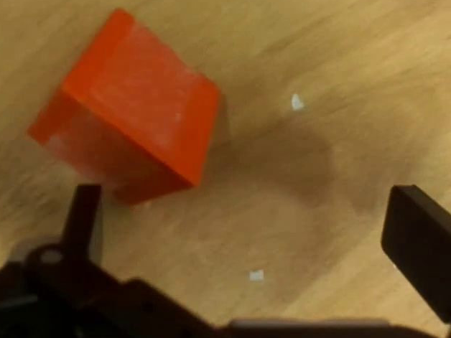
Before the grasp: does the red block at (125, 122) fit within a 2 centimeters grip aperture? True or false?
false
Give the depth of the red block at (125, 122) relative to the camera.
From where the picture was taken, the red block at (125, 122) is about 12.9 centimeters away.
